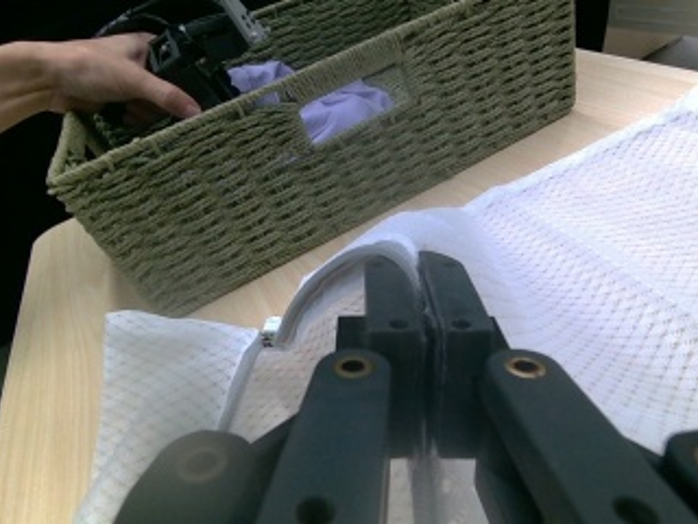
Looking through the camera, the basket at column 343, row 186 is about 34.3 centimeters away.
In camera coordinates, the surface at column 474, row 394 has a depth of 7.8 centimeters.
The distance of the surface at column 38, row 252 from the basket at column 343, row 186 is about 35.0 centimeters.
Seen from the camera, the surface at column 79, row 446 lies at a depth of 28.1 centimeters.
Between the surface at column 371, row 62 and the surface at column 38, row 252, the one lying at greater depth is the surface at column 38, row 252.
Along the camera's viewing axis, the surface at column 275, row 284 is 33.9 centimeters out.
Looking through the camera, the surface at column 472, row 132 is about 36.0 centimeters away.
